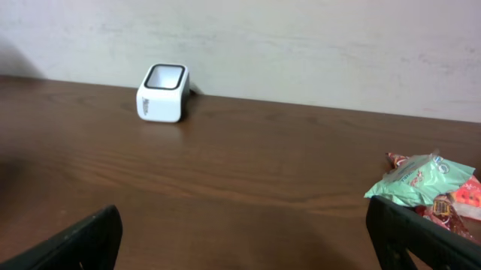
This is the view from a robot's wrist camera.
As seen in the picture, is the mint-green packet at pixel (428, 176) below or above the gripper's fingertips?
Above

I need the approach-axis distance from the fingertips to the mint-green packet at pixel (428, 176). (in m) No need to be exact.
0.20 meters

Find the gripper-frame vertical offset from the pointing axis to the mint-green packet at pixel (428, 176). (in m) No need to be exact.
Down: 0.11 meters

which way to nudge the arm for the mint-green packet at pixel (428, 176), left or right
Right

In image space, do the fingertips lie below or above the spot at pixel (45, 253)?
Above

